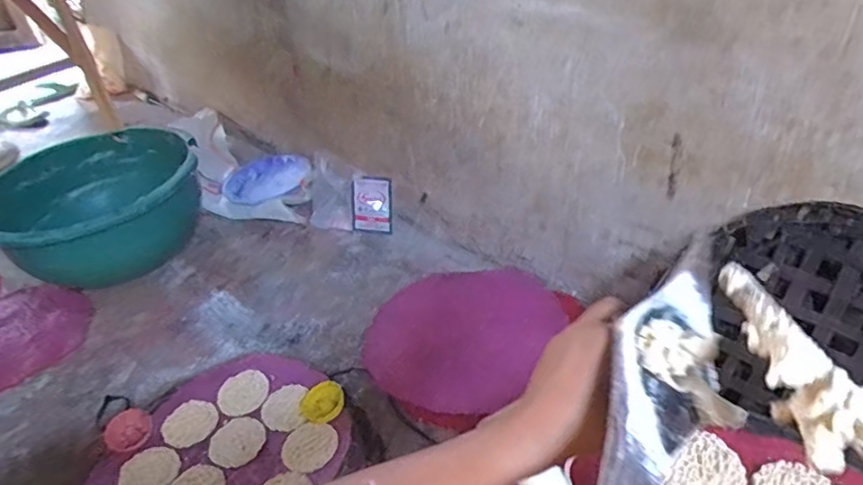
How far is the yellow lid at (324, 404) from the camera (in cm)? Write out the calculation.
Endpoints: (299, 402), (344, 402)
True size: about 6.7 cm
Size in pixels = 344 - 299 = 45 px
Focal length: about 570 px
Depth = focal length * true size / size in pixels = 570 * 6.7 / 45 = 84.9 cm
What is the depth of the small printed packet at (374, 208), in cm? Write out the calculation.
Endpoints: (371, 176), (371, 232)
True size: about 12.1 cm
Size in pixels = 232 - 176 = 56 px
Depth = focal length * true size / size in pixels = 570 * 12.1 / 56 = 123.2 cm
